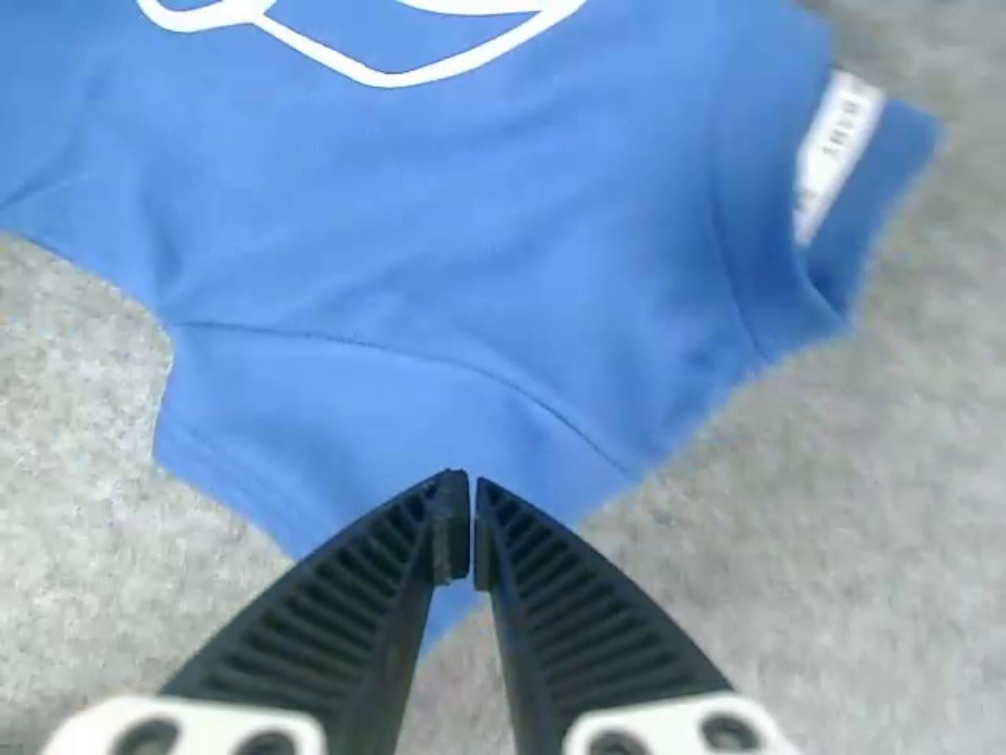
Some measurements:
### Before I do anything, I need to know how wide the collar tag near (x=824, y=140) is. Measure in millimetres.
~15 mm

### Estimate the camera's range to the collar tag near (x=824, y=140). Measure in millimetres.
~188 mm

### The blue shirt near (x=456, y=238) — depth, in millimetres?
~199 mm

